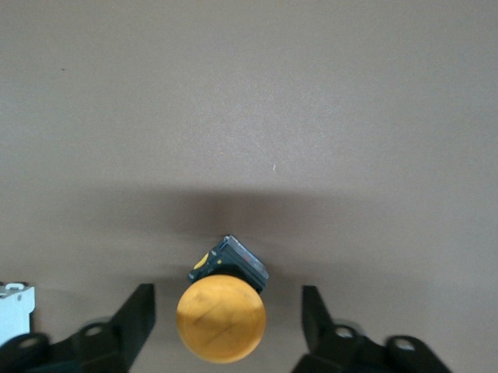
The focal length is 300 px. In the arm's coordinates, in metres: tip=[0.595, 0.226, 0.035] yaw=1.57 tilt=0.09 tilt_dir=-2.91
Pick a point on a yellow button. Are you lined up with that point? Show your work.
Yellow button: at (221, 318)
Where the gripper would land: (231, 297)
Gap right in the picture ≈ -0.001 m
Gap up in the picture ≈ 0.005 m (as if seen from straight overhead; perspective puts the point's pixel below the landing spot)
Picture right, in the arm's axes = (cos(yaw), sin(yaw)) = (cos(1.57), sin(1.57)) = (0.001, 1.000)
Picture up, in the arm's axes = (-sin(yaw), cos(yaw)) = (-1.000, 0.001)
Move = gap right × picture right + gap up × picture up = -0.001 × (0.001, 1.000) + 0.005 × (-1.000, 0.001) = (-0.005, -0.001) m
Target = tip + move = (0.595, 0.226) + (-0.005, -0.001) = (0.590, 0.225) m
Distance to move = √((-0.005)² + (-0.001)²) = 0.005 m
Lined up (within 0.02 m)? 0.005 < 0.02, so yes
